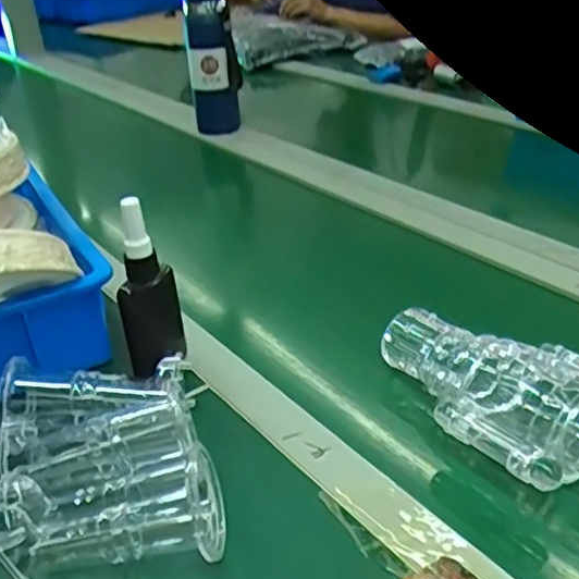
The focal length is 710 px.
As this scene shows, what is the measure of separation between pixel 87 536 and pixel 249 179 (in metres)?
0.880

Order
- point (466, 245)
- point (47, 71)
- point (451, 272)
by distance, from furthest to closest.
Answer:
point (47, 71)
point (451, 272)
point (466, 245)

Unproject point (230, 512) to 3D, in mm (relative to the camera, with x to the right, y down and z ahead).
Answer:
(-39, 145, 458)

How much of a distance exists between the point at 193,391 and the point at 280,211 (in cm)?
74.0

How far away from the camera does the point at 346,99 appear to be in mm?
2189

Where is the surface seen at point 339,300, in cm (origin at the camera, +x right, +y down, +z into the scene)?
(9.6, 2.2, 137.6)

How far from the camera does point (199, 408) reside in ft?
1.828

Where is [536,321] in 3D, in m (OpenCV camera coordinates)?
(0.362, 0.048, 1.052)

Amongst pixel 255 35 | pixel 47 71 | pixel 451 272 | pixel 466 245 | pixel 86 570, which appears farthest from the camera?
pixel 47 71

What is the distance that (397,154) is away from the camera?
184.6 centimetres

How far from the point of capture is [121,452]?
1.561 ft

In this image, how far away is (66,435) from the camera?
1.593 feet

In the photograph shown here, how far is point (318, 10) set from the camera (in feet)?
5.913

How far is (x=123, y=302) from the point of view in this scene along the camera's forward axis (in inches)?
21.68

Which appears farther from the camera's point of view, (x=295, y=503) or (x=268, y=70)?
(x=268, y=70)

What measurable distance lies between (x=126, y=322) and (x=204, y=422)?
10.3 cm

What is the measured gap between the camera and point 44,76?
2074 mm

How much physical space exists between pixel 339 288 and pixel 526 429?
0.896m

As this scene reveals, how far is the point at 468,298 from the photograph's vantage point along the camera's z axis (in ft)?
3.833

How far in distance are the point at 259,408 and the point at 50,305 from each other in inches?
7.20

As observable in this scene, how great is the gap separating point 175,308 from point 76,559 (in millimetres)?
239

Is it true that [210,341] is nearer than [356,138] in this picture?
Yes

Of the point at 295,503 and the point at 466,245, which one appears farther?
the point at 466,245
